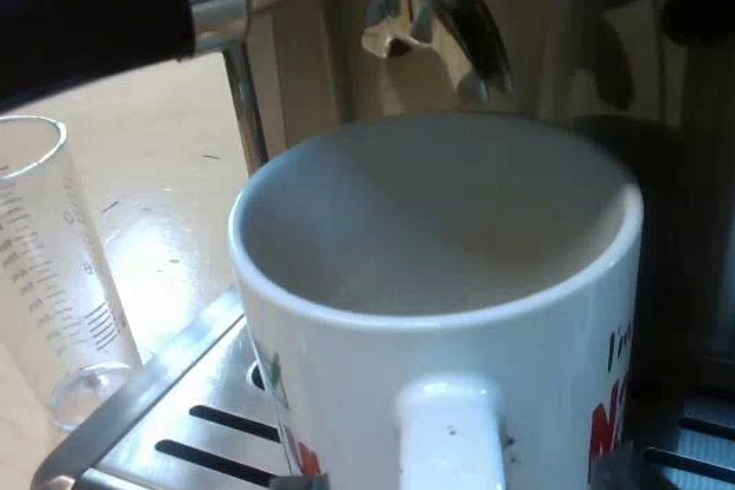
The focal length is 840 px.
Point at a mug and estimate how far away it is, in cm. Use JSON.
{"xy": [538, 374], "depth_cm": 15.0}
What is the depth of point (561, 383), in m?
0.155
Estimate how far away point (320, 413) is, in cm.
15.8
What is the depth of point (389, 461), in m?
0.159
